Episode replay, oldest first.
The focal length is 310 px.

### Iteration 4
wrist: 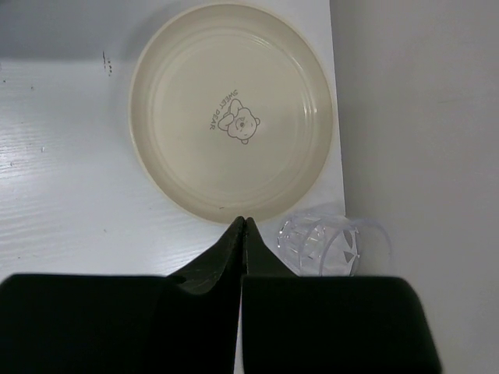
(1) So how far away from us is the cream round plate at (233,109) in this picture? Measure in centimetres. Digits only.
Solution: 29
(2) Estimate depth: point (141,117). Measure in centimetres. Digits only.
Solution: 26

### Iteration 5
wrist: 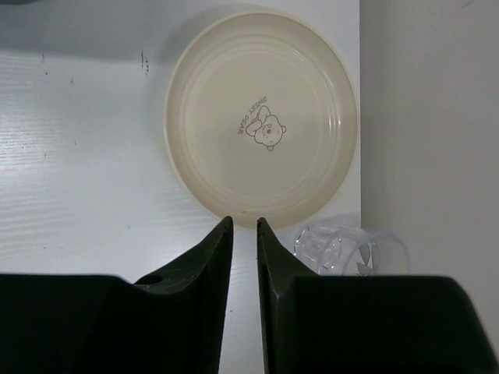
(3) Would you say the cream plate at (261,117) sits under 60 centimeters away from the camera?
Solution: yes
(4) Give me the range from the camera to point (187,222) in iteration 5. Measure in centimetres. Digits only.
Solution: 28
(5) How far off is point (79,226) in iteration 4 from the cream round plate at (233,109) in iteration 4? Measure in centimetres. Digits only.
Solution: 17
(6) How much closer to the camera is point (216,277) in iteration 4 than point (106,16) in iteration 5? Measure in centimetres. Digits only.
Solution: 16
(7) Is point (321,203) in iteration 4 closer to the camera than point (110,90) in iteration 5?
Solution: no
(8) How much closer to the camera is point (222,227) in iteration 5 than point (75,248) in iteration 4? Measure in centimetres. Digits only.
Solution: 12
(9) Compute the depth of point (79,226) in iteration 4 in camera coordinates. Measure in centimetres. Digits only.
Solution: 25
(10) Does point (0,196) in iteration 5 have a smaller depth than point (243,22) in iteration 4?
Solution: yes
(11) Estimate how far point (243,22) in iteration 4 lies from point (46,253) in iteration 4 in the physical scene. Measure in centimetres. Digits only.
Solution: 26
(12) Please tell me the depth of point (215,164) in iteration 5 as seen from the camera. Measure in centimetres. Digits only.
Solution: 28
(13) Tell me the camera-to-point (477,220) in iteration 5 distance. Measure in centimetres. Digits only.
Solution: 28
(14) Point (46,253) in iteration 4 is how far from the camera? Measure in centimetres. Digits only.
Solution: 24
